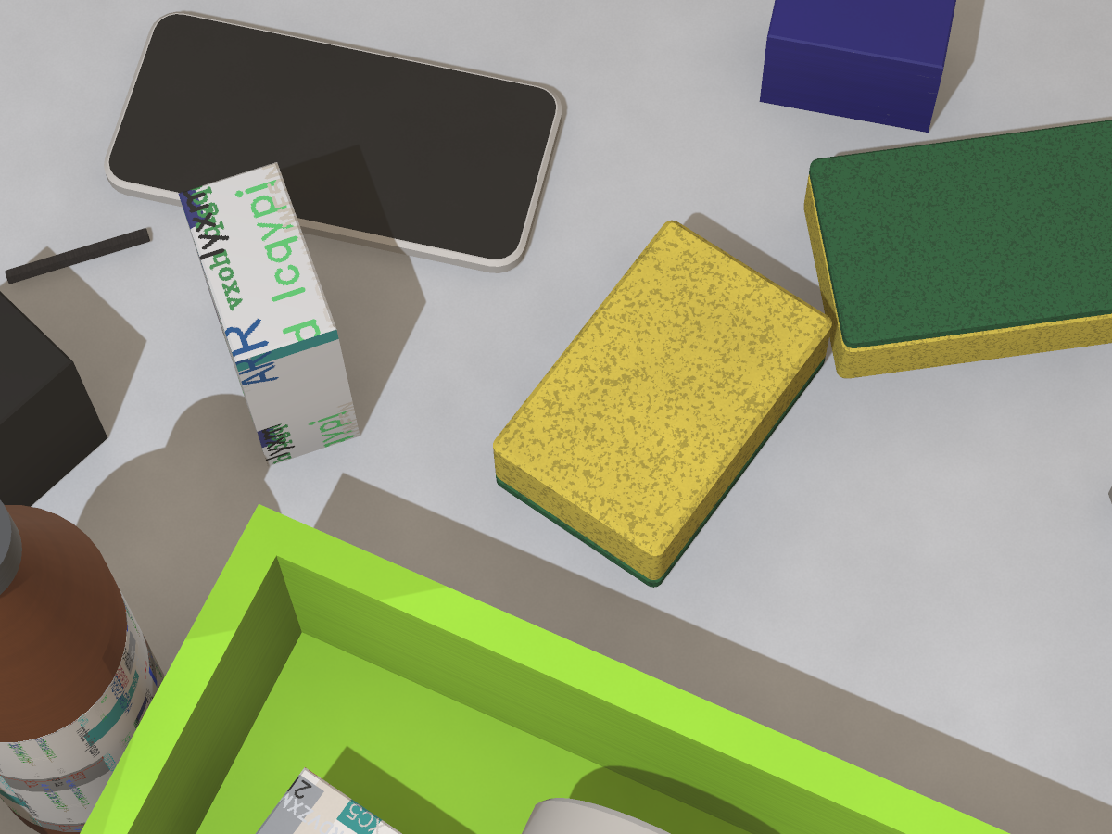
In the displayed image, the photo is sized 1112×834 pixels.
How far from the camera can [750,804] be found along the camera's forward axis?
2.532ft

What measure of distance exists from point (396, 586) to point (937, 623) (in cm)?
18.4

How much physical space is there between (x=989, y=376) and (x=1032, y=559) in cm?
6.5

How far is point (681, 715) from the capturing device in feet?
2.429

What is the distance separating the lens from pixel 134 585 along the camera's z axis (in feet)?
2.747

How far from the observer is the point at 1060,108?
0.900m

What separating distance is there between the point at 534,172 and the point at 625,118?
1.62 inches

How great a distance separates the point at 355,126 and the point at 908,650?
260 mm

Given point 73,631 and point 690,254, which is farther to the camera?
point 690,254

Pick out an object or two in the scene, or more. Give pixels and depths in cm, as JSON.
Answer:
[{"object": "phone", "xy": [341, 138], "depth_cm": 89.0}, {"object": "box", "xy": [271, 312], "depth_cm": 78.0}]

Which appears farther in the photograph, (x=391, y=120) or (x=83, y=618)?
(x=391, y=120)

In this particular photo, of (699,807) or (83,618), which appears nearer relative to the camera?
(83,618)

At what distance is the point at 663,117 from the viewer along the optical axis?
0.901 metres

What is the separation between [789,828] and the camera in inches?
30.56

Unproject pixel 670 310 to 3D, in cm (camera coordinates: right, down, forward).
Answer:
(3.7, -3.4, 83.6)

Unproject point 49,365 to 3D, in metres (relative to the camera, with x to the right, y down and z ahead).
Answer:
(-0.156, -0.016, 0.798)

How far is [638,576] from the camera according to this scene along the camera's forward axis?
2.731ft

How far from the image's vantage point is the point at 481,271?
0.879 m
